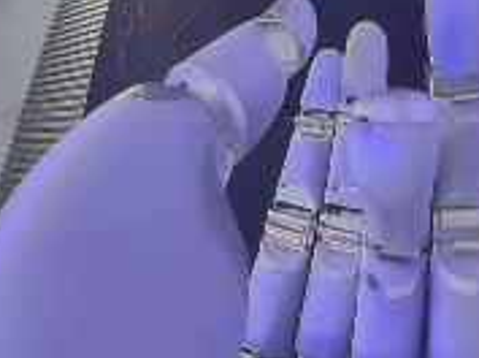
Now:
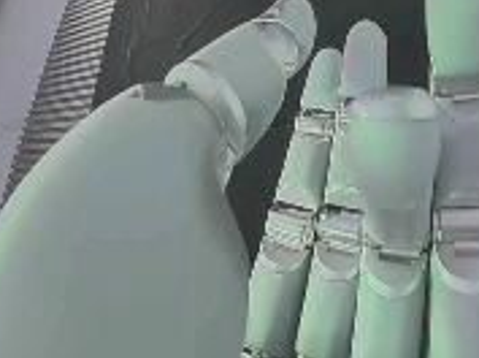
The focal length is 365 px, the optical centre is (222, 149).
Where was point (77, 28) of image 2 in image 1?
[73, 18]
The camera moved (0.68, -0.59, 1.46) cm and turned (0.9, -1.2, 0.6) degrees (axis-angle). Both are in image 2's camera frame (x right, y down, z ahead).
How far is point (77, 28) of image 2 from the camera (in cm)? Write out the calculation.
In image 1: (73, 18)
Lens distortion: too large to triangulate
Depth by eye: about 129.4 cm
